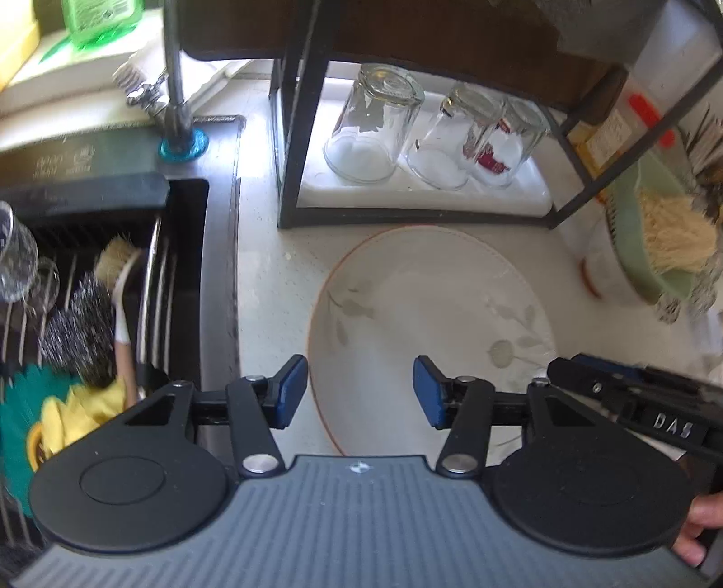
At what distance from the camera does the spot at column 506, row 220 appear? About 306mm.
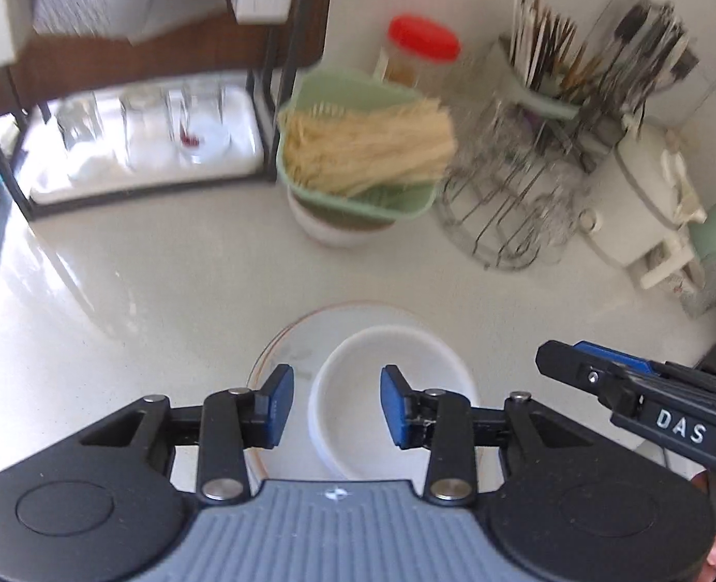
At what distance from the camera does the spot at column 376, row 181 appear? About 318mm.
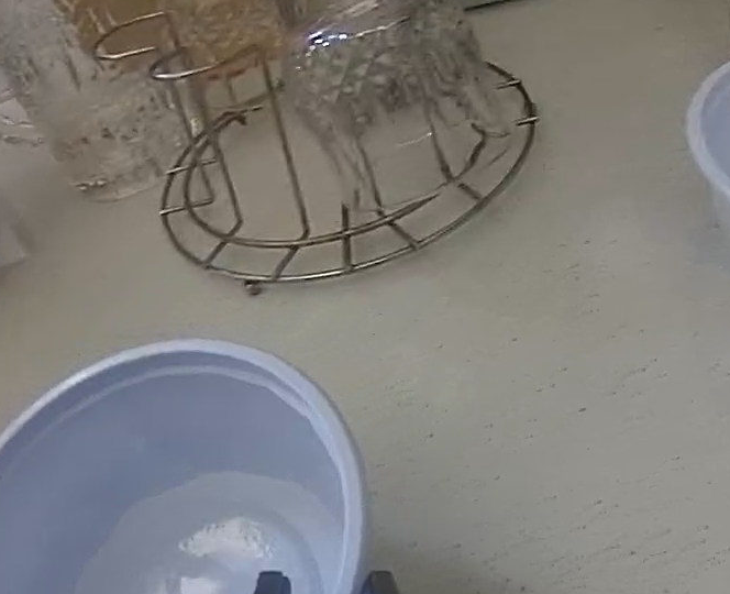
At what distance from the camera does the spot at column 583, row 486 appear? About 216mm.
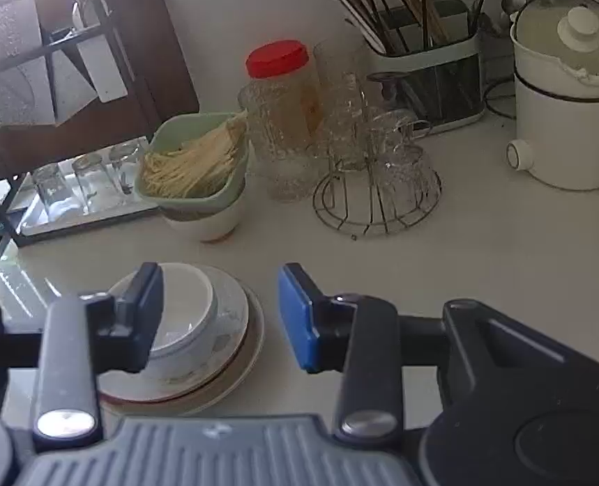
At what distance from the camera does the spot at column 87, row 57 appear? About 586mm.
